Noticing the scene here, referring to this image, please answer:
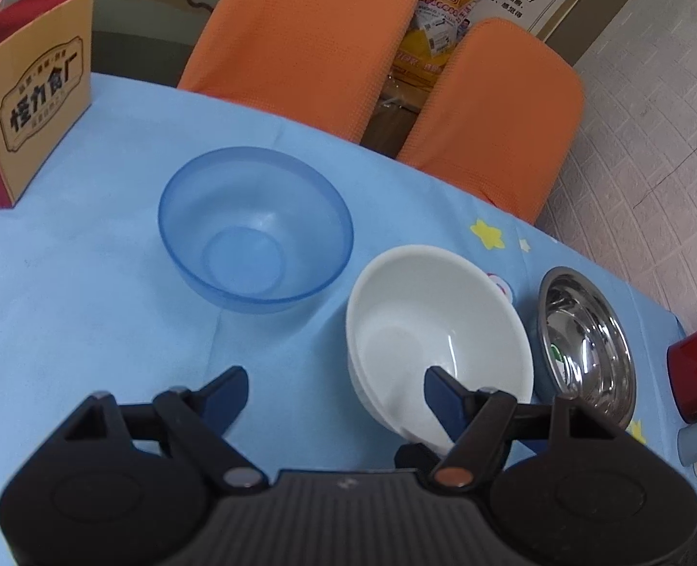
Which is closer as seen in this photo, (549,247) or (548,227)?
(549,247)

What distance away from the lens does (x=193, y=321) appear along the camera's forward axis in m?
0.17

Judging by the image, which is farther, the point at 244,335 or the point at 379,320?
the point at 379,320

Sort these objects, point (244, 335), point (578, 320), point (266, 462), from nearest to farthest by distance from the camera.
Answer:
1. point (266, 462)
2. point (244, 335)
3. point (578, 320)

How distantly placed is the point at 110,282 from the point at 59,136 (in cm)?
14.0

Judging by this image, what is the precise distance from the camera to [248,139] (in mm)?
254

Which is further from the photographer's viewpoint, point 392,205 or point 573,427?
point 392,205

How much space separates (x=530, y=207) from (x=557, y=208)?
17.9 centimetres

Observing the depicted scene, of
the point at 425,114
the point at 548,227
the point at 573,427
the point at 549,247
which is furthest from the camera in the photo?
the point at 548,227

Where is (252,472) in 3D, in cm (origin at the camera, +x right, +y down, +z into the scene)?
(-1.9, 3.7, 6.1)

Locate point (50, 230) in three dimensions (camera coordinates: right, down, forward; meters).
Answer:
(-0.179, -0.032, 0.159)

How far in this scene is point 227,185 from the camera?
7.83 inches

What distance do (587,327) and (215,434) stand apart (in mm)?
304

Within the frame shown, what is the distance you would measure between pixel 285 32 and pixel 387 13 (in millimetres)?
190

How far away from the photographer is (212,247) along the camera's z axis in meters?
0.20

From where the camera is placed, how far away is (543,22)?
2.617 feet

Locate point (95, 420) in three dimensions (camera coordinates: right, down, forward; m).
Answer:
(-0.069, 0.037, 0.075)

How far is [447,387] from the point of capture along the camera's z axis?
0.12m

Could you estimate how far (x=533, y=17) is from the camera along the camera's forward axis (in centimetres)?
79.6

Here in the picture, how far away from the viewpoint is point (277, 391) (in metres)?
0.17

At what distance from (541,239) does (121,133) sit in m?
0.41

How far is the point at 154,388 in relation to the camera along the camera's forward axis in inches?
5.87

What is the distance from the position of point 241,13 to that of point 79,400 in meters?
0.68
